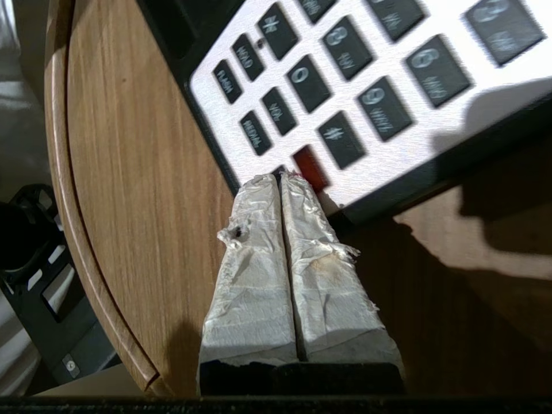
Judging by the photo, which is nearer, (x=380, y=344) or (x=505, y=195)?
(x=380, y=344)

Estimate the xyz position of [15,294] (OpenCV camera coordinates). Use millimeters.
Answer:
(-358, 120, 473)

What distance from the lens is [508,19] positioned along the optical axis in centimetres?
8.3

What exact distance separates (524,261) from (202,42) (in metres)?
0.136

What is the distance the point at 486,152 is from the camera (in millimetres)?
90

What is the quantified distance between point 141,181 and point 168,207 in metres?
0.026

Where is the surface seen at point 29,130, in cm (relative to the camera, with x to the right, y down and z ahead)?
(-34.2, -10.6, 48.1)

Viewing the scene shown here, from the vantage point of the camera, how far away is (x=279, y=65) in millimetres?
119

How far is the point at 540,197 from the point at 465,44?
62 mm

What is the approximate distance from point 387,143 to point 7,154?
1.890ft

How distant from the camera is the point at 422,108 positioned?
0.315ft

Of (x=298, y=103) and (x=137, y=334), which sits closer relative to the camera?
(x=298, y=103)

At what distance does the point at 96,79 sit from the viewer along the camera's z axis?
0.745 ft

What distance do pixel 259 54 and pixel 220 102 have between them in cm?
2.5

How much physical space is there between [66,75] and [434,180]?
0.255m

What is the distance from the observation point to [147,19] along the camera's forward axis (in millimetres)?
154

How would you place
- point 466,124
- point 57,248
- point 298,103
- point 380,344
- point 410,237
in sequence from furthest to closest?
point 57,248 → point 410,237 → point 298,103 → point 466,124 → point 380,344

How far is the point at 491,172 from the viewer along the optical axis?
0.127 meters

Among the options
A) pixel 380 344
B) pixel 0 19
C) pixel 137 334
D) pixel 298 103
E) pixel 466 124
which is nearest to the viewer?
pixel 380 344

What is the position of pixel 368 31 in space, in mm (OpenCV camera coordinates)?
(24, -46, 100)

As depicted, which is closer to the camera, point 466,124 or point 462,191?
point 466,124

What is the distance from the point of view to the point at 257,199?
107mm

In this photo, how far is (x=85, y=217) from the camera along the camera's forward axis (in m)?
0.254
